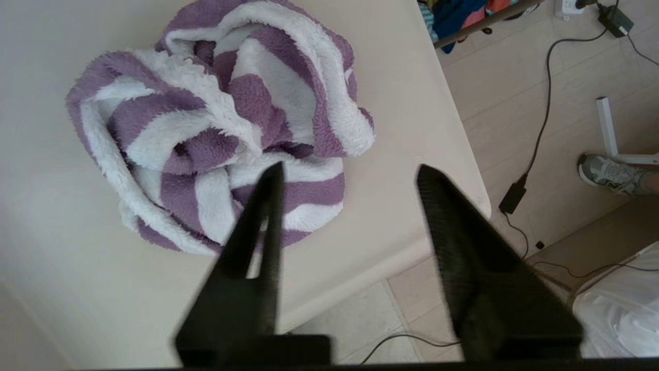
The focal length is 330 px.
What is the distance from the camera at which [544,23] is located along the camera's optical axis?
1.208 metres

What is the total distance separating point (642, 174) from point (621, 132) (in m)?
0.247

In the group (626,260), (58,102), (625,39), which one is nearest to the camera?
(58,102)

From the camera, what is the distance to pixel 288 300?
287 mm

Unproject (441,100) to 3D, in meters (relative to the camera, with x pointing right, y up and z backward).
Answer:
(0.095, 0.075, -0.285)

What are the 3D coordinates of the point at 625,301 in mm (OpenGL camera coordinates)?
(768, -298, -858)

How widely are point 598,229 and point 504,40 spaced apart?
2.719 feet

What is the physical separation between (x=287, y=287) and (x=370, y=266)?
75mm

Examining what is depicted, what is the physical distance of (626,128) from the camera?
1.333m

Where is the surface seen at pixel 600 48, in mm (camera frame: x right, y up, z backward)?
(1032, 535, -1260)

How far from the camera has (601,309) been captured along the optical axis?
89.1 cm

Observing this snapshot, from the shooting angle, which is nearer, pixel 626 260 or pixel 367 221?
pixel 367 221

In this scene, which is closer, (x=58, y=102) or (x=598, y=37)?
(x=58, y=102)

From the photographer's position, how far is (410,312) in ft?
4.049

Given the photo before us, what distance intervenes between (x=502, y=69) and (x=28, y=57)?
1.335m

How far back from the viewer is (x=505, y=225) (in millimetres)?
1303

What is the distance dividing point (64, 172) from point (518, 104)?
137.9 centimetres

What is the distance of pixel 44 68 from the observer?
22.6cm

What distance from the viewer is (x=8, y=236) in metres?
0.243

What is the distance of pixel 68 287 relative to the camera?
25.7cm

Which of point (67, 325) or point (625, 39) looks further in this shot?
point (625, 39)

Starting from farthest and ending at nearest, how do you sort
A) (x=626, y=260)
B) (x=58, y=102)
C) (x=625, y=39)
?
(x=625, y=39) → (x=626, y=260) → (x=58, y=102)

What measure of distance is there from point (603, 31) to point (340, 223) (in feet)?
5.064
